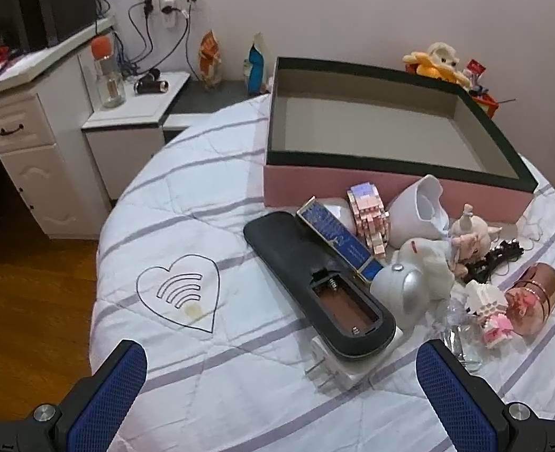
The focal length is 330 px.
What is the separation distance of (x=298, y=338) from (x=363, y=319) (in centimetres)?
4.7

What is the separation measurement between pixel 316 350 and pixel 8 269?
145.6 centimetres

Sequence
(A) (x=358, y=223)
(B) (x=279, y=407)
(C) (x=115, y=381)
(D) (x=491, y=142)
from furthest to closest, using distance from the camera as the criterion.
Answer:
(D) (x=491, y=142)
(A) (x=358, y=223)
(B) (x=279, y=407)
(C) (x=115, y=381)

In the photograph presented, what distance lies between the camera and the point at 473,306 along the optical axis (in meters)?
0.208

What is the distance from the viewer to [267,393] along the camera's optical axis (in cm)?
18.4

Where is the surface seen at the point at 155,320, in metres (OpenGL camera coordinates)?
(-0.086, -0.066, -0.213)

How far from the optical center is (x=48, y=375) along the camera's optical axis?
0.796 metres

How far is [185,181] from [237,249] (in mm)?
100

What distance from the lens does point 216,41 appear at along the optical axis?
1.085m

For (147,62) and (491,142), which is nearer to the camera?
(491,142)

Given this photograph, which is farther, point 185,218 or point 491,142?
point 491,142

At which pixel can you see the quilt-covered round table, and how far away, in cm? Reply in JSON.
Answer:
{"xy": [265, 430], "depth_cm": 16.8}

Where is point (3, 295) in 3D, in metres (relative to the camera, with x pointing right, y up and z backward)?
(-1.123, -0.261, -0.963)

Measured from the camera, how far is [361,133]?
0.382 m

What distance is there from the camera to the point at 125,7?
0.954 meters

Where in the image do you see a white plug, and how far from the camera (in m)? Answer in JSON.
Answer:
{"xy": [350, 364], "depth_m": 0.181}

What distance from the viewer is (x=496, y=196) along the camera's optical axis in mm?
272

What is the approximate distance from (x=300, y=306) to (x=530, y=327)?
192 millimetres

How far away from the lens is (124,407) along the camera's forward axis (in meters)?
0.082
